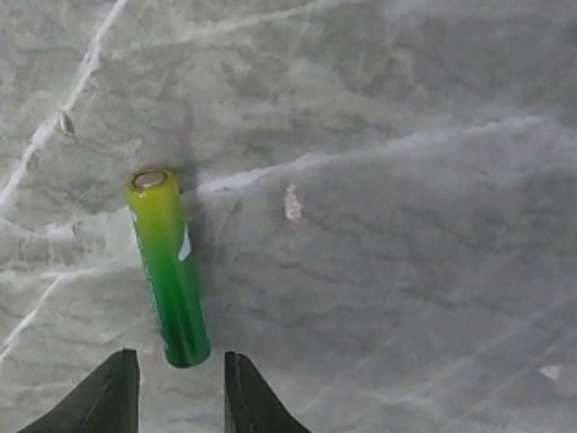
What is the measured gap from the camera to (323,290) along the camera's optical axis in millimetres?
160

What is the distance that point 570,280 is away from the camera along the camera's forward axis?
0.166 meters

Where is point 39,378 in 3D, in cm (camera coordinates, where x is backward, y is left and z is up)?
(-16.4, 5.9, -3.8)

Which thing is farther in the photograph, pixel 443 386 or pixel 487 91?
pixel 443 386

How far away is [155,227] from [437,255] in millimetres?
61

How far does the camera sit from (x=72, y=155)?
141 mm

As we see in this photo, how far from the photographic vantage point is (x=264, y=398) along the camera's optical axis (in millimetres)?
112

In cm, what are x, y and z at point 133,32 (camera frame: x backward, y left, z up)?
(-13.2, 2.8, 3.3)

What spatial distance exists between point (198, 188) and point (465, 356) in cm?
7.5

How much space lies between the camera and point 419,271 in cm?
16.1

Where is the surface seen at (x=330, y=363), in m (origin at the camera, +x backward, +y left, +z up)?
(-0.170, -0.010, -0.035)

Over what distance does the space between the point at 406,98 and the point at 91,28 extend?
0.060 meters

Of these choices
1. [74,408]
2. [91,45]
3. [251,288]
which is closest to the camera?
[74,408]

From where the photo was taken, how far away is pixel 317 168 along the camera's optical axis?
0.148 meters

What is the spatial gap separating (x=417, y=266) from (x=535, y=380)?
0.046m

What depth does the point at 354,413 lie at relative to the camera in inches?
6.98

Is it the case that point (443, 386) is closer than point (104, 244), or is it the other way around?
point (104, 244)

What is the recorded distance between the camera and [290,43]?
13.6 centimetres

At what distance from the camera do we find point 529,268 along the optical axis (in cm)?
16.3

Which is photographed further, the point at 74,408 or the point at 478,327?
the point at 478,327

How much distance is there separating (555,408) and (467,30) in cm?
9.8

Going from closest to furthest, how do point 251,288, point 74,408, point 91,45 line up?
point 74,408
point 91,45
point 251,288

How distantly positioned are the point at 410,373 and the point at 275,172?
61 millimetres
